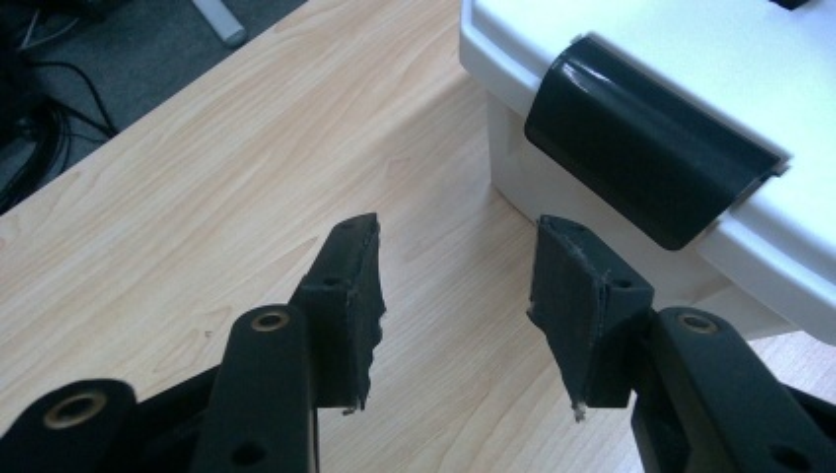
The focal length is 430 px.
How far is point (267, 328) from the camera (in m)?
0.07
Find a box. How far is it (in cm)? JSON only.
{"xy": [691, 38], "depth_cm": 13.5}
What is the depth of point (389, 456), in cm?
23.4
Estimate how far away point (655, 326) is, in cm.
7.2
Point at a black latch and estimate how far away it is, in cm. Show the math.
Position in the image: (639, 148)
Edges: (540, 84), (731, 206)
Size in pixels = √((731 − 540)² + (206 − 84)²) = 227 px
Physical size ≈ 6.6 cm
Depth = focal length × physical size / size in pixels = 430 × 6.6 / 227 = 12.5 cm
